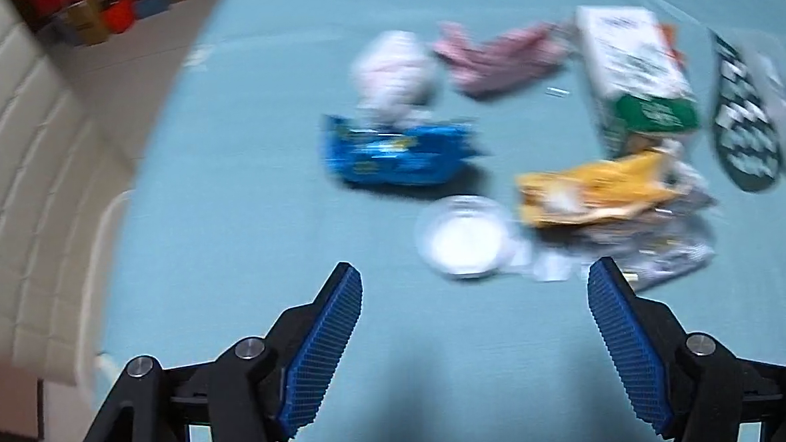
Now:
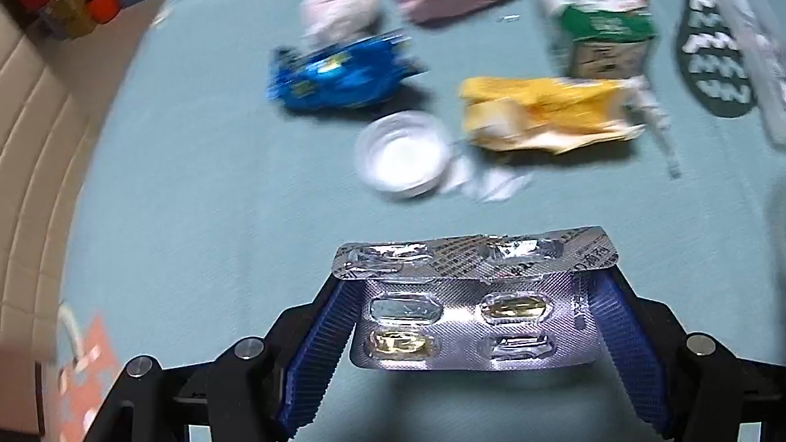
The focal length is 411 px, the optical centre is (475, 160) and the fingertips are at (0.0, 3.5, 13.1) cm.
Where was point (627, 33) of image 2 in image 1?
[676, 123]
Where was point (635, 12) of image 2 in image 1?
[681, 97]
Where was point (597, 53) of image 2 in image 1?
[647, 140]
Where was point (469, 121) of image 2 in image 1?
[526, 205]
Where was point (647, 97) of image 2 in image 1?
[684, 166]
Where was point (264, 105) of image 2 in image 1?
[319, 172]
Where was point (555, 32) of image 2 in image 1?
[606, 114]
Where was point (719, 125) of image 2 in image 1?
[749, 201]
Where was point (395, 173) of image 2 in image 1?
[458, 256]
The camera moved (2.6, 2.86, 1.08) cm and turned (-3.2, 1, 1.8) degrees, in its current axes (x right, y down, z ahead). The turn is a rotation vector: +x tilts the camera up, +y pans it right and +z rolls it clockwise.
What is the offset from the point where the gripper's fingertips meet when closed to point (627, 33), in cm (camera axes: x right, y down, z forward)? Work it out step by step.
In image 1: (676, 123)
Lens distortion: too large to triangulate
Estimated depth ~ 18.6 cm
Right of the camera ~ 7.5 cm
Down from the camera ~ -6.2 cm
Offset = (right, down, depth) - fingertips = (7.5, -6.2, 18.6) - (0.0, 3.5, 13.1) = (7.5, -9.7, 5.5) cm
Between the fingers? no
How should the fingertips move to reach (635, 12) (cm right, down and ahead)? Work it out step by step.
In image 1: (681, 97)
Lens distortion: too large to triangulate
Estimated depth ~ 19.9 cm
Right of the camera ~ 8.6 cm
Down from the camera ~ -8.0 cm
Offset = (right, down, depth) - fingertips = (8.6, -8.0, 19.9) - (0.0, 3.5, 13.1) = (8.6, -11.5, 6.8) cm
Between the fingers? no
